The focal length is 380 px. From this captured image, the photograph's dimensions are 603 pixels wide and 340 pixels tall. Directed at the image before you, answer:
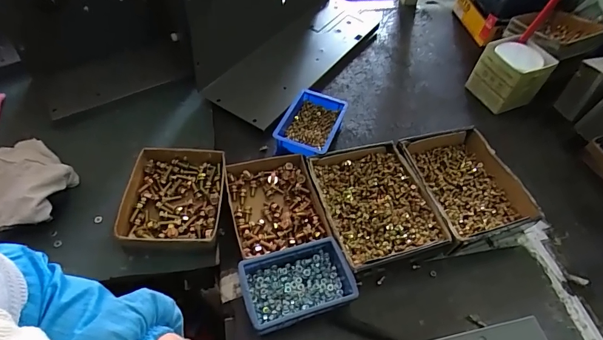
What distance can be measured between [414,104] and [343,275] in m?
0.45

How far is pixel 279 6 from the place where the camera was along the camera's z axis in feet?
2.82

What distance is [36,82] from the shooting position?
0.77 m

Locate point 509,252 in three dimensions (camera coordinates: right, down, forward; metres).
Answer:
(0.348, 0.137, 0.628)

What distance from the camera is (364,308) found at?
21.09 inches

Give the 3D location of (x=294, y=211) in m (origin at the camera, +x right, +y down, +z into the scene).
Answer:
(-0.011, 0.067, 0.603)

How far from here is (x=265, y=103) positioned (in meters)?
0.88

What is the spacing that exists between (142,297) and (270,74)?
1.991 feet

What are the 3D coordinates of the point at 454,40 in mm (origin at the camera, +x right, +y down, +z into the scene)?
(414, -350, 1018)

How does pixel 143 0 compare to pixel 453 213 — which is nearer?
pixel 453 213

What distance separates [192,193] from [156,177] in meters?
0.07

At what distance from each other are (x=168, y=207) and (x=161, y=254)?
7.4 cm

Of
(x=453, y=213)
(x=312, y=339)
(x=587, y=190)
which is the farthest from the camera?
(x=587, y=190)

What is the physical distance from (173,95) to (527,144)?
0.75m

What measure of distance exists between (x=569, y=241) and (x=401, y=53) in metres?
0.55

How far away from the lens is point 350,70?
0.86m

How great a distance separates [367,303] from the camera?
0.54m

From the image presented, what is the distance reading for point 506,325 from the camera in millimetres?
372

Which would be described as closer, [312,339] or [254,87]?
[312,339]

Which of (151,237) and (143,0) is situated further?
(143,0)

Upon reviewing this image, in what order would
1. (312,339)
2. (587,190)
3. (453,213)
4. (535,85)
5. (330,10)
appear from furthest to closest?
(330,10) > (535,85) > (587,190) > (453,213) > (312,339)

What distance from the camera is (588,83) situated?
2.649 feet

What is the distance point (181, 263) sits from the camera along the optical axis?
0.56 meters
